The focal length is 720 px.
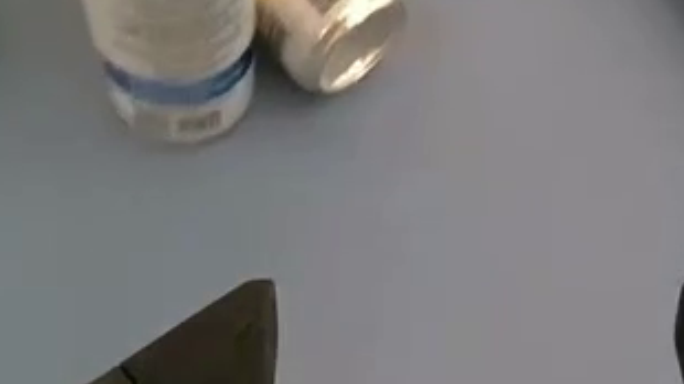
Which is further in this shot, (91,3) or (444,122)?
(444,122)

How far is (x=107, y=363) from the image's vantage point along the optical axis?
0.26m

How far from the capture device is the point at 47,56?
0.989 ft

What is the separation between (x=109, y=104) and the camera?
296 millimetres

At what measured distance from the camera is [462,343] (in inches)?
10.76

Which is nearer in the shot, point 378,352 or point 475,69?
point 378,352

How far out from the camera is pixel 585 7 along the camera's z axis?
0.35 m

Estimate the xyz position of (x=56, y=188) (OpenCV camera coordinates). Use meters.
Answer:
(-0.106, -0.001, 0.280)

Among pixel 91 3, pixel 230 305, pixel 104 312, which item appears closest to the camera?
pixel 230 305

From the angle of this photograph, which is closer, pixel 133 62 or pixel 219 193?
pixel 133 62

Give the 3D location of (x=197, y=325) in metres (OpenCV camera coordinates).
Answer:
(-0.017, 0.016, 0.088)

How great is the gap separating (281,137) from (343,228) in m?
0.05

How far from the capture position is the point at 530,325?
279 millimetres

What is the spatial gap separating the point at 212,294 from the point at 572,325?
0.464ft

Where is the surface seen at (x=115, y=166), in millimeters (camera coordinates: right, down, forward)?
(-86, -10, 286)

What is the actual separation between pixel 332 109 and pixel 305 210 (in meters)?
0.05

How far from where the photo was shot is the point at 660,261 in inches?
11.65

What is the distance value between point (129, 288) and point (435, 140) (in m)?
0.14

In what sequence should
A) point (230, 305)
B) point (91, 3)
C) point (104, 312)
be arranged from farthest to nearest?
point (104, 312)
point (91, 3)
point (230, 305)

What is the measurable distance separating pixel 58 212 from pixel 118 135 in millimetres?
37

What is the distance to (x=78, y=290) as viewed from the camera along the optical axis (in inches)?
10.49

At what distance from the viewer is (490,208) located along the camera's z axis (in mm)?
297

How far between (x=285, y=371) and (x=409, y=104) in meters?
0.12
